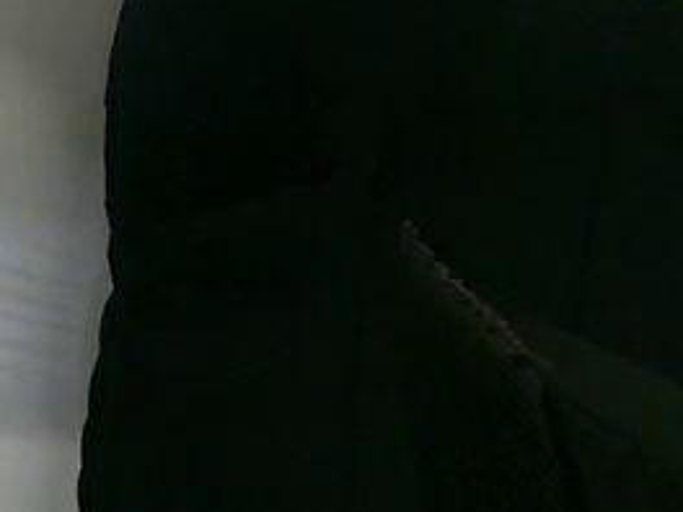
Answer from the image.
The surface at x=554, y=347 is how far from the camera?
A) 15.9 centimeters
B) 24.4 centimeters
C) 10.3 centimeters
C

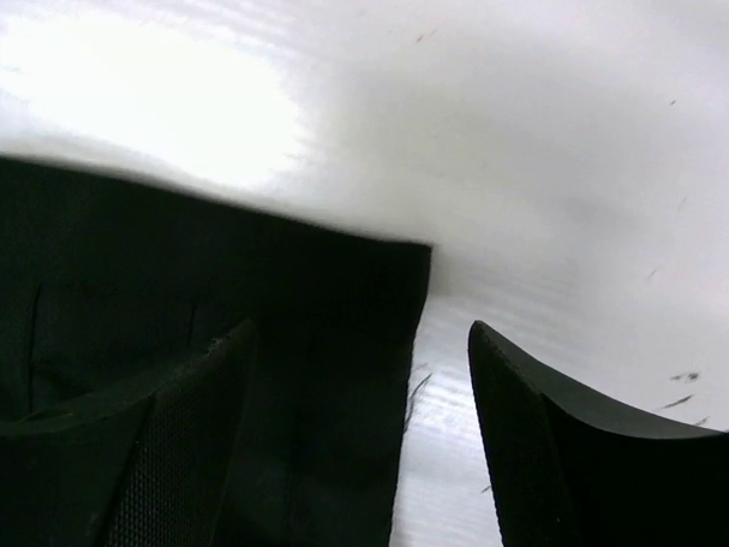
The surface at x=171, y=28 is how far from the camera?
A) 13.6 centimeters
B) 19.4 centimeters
A

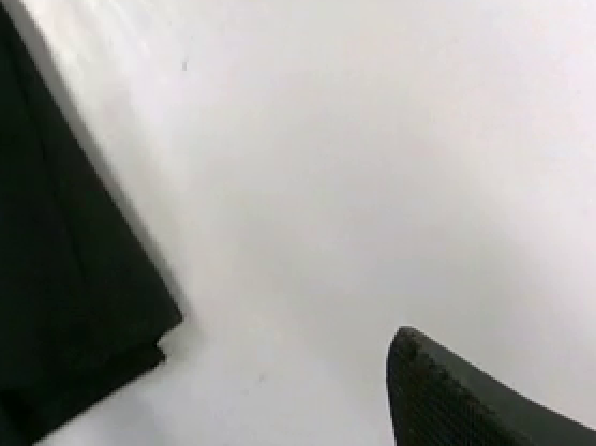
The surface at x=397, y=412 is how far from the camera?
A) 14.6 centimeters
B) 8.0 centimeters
A

